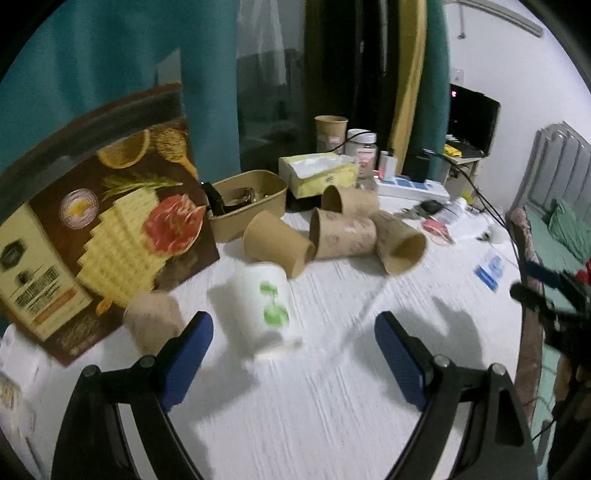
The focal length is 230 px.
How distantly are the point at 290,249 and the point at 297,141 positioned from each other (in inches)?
38.91

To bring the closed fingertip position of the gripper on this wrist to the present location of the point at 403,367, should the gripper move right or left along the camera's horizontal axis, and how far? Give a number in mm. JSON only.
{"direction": "right", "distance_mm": 46}

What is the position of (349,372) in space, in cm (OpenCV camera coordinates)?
(6.3, 13.3, 22.1)

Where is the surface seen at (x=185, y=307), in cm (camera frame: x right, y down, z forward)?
(-14.7, 7.6, 28.2)

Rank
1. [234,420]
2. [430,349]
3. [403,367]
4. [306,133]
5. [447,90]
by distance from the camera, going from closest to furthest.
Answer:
[403,367], [234,420], [430,349], [447,90], [306,133]

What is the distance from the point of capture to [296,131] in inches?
42.48

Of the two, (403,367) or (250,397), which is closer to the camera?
(403,367)

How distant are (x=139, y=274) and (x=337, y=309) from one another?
0.262m

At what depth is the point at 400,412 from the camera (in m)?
0.179

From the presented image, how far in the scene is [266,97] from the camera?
0.924 meters

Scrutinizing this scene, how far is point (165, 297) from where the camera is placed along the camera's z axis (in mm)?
224

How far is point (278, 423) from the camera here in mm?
181

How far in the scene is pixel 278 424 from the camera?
7.10 inches

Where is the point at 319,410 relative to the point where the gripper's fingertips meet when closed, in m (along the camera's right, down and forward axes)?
(0.028, 0.128, 0.061)

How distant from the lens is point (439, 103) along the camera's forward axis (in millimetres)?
646

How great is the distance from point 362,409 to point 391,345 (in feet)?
0.520

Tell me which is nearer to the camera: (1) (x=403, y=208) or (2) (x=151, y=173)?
(2) (x=151, y=173)

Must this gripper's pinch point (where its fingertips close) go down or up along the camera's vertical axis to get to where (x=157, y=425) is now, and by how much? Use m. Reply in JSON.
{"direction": "down", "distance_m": 0.016}

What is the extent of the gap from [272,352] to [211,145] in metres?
0.337

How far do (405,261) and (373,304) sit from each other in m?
0.096

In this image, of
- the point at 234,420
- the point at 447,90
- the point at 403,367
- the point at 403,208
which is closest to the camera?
the point at 403,367

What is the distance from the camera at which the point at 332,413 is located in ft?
0.616

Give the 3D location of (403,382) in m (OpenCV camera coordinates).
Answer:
(0.046, 0.054, 0.075)

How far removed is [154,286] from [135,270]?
42 millimetres

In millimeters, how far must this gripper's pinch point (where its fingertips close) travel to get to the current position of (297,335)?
94

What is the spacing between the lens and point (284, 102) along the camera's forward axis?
3.257ft

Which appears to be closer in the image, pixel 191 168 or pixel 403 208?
pixel 191 168
